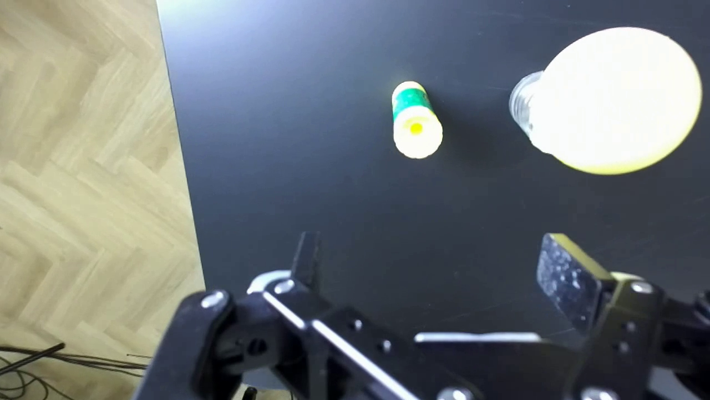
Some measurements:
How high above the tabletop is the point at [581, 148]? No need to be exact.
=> It's 17 cm up.
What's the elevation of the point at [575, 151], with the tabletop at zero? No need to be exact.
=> It's 17 cm up.
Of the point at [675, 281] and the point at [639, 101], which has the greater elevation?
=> It's the point at [639, 101].
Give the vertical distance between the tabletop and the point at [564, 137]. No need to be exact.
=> It's 16 cm up.
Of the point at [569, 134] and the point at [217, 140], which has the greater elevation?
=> The point at [569, 134] is higher.
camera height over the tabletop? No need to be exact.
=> It's 37 cm up.
